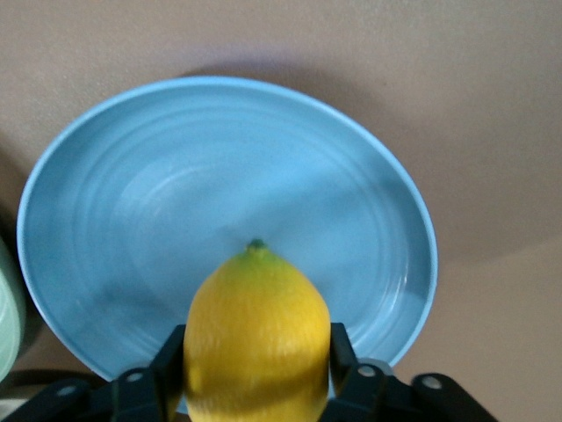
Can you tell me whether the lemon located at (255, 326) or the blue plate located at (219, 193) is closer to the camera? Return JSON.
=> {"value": "lemon"}
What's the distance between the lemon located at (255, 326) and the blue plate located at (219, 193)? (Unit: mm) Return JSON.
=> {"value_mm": 69}
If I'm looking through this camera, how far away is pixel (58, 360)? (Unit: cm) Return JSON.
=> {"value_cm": 23.3}
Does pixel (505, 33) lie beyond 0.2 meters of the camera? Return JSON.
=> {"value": false}
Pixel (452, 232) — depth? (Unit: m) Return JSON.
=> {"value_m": 0.176}
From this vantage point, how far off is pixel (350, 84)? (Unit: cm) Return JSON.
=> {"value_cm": 14.6}
